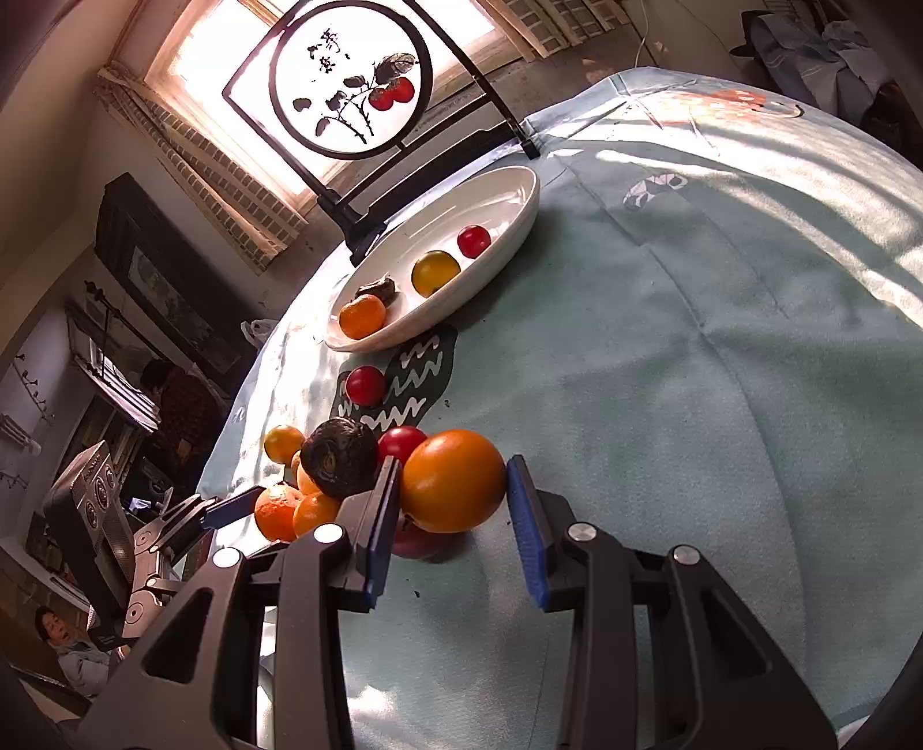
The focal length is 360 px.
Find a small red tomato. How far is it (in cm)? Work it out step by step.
Pixel: (367, 383)
Edge pixels: (345, 386), (386, 386)
Size in pixels = 386 - 345 = 41 px
True size ~ 3.1 cm
Depth = focal length * true size / size in pixels = 360 * 3.1 / 41 = 27.2 cm
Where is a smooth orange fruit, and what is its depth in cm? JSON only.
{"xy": [453, 480], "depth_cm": 10.9}
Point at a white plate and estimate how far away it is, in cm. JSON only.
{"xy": [501, 199], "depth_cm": 33.3}
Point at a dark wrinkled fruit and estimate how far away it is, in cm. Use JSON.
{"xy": [341, 452], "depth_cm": 17.1}
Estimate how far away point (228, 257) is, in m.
1.41
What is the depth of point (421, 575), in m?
0.15
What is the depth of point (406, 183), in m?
0.54
